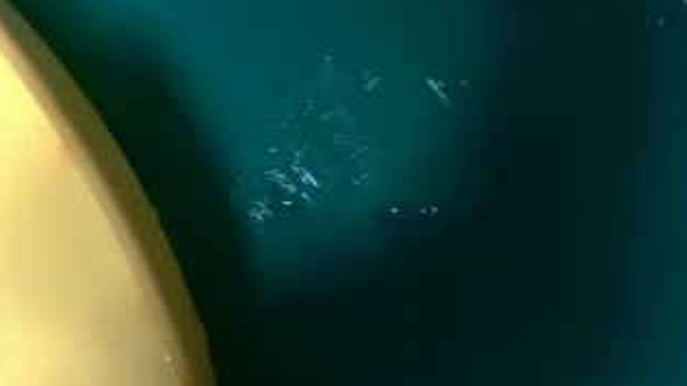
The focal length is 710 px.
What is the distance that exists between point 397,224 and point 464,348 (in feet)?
0.055

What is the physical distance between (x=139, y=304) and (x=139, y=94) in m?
0.026

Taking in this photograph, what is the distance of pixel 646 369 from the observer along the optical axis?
0.082 m

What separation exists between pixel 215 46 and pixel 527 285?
44 millimetres

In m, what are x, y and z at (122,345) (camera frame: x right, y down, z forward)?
(-0.028, 0.020, 0.086)

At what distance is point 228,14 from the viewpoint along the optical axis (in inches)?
3.13

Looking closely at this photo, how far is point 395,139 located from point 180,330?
3.5 cm

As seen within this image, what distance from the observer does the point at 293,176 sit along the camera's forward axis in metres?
0.083

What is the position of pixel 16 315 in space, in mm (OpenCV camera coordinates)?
(-44, 16, 88)

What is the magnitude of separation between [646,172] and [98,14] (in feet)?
0.205

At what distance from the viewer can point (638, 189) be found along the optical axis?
0.078 meters

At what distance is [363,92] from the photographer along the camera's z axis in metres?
0.079

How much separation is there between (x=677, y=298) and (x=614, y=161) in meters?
0.016

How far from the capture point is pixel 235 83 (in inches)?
3.20

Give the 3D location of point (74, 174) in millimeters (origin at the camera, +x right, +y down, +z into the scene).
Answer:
(-33, -2, 83)

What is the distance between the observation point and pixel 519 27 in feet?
0.248

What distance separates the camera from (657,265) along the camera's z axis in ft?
0.259

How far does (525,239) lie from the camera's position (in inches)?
3.17
